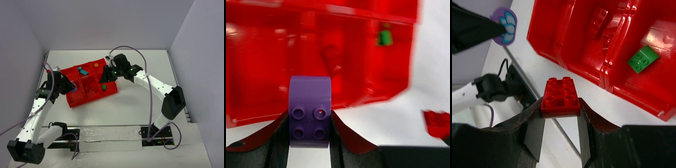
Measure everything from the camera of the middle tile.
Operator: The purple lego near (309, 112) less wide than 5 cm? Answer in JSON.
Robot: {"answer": true}
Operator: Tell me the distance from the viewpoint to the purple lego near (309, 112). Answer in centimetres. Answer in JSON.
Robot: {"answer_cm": 12.0}
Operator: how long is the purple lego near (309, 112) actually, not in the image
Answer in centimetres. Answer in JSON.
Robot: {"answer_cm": 5.3}
